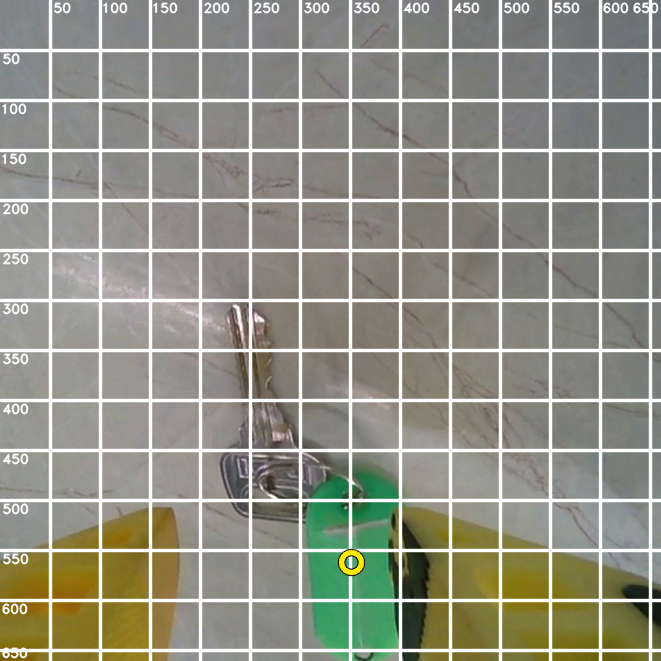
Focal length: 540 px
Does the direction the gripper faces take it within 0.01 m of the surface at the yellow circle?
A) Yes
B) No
B

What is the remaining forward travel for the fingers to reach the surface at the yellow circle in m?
0.012 m

